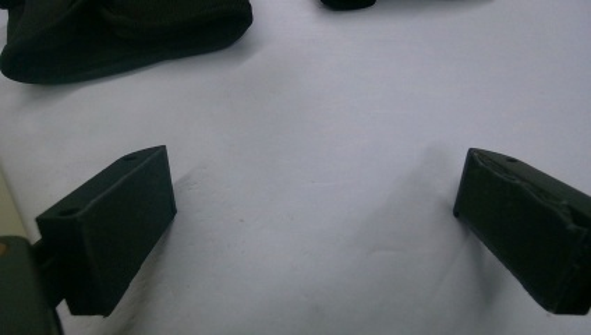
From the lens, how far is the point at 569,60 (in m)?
0.126

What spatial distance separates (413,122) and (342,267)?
59 millimetres

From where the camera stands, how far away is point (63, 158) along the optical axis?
0.337 feet

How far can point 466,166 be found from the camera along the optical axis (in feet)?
0.268

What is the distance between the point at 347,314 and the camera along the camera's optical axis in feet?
0.279

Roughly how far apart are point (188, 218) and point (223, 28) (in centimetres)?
7.5

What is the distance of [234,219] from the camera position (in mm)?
96

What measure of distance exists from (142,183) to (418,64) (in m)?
0.111

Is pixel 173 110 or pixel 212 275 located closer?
pixel 212 275

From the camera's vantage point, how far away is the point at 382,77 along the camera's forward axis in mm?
120

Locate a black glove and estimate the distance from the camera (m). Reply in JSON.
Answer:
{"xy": [117, 32], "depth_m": 0.112}

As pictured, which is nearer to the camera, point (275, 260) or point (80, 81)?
point (275, 260)

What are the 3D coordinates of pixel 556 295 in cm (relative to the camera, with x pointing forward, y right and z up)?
(5.7, 5.0, -2.4)

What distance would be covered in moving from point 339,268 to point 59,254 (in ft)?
0.223

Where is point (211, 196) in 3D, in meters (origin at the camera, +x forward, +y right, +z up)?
(0.099, -0.028, -0.009)

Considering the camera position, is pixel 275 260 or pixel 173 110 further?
pixel 173 110

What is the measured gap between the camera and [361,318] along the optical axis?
85mm

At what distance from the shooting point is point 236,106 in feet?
0.370
